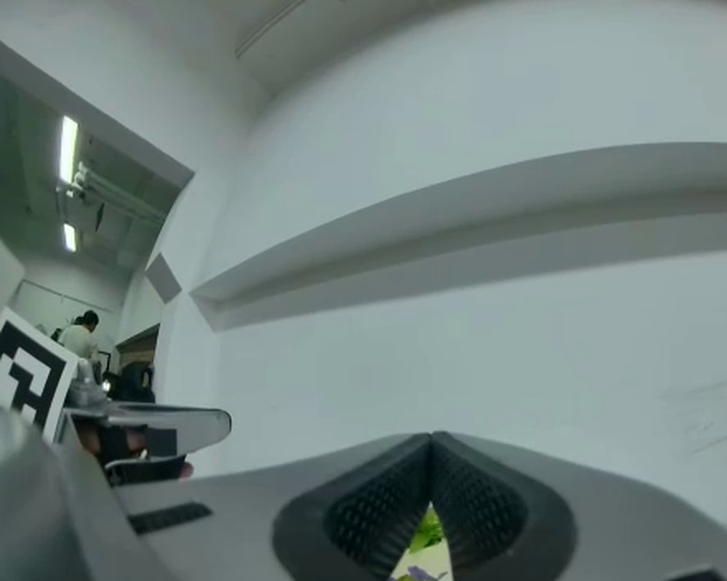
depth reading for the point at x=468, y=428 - 40 cm
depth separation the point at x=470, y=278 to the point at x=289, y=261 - 30 cm
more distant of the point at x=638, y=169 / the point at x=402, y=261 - The point at x=402, y=261
